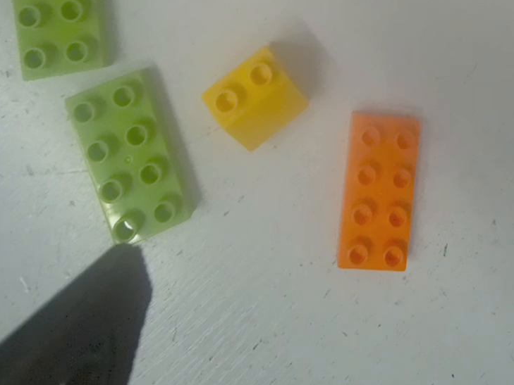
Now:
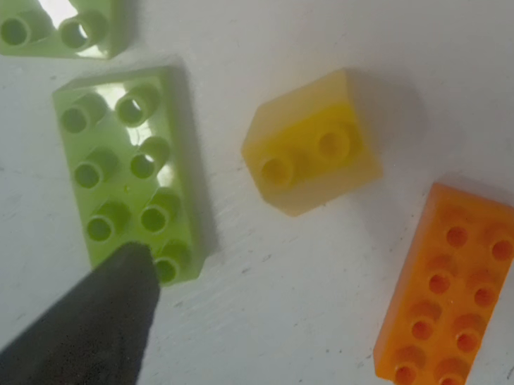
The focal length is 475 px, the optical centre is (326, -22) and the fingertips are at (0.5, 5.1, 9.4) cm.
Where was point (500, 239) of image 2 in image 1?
[400, 133]
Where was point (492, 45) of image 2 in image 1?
[368, 4]
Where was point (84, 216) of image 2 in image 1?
[98, 183]
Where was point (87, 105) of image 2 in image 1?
[91, 100]
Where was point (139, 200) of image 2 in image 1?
[137, 164]
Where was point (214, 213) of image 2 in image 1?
[195, 171]
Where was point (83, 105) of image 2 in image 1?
[88, 100]
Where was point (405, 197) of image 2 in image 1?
[334, 127]
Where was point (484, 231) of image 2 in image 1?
[390, 132]
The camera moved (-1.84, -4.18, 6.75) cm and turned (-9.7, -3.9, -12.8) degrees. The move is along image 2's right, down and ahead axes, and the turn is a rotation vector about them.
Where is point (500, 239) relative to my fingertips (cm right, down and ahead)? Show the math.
Same point in image 1: (400, 133)
Lens distortion: small
Without the rotation = (400, 133) rotated by (9.7, 3.9, 12.8) degrees = (403, 65)
Parallax in y = 65 - 239 = -174 px
Pixels from centre = 65 - (-22) = 87 px
Depth = (focal length × move down - pixels from centre × move ahead) / parallax = (475 × (-4.18) - 87 × 6.75) / (-174) = (-1985.5 - 587.25) / (-174) = -2572.75 / (-174) = 14.8 cm
Right of the camera ≈ 5.4 cm
Down from the camera ≈ 7.6 cm
Offset = (right, down, depth) - fingertips = (5.4, 7.6, 14.8) - (0.5, 5.1, 9.4) = (4.9, 2.5, 5.4) cm
Between the fingers? no
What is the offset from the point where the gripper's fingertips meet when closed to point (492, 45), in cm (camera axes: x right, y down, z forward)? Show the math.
Same point in image 1: (368, 4)
Lens distortion: small
Without the rotation = (368, 4) rotated by (9.7, 3.9, 12.8) degrees = (403, -64)
Parallax in y = -64 - 45 = -109 px
Pixels from centre = -64 - (-22) = -42 px
Depth = (focal length × move down - pixels from centre × move ahead) / parallax = (475 × (-4.18) - (-42) × 6.75) / (-109) = (-1985.5 - (-283.5)) / (-109) = -1702 / (-109) = 15.6 cm
Right of the camera = (x - centre x) × depth / focal length = (492 - 326) × 15.6 / 475 = 5.5 cm
Down from the camera = (y - centre y) × depth / focal length = (45 - (-22)) × 15.6 / 475 = 2.2 cm
Offset = (right, down, depth) - fingertips = (5.5, 2.2, 15.6) - (0.5, 5.1, 9.4) = (5.0, -2.9, 6.2) cm
Between the fingers? no
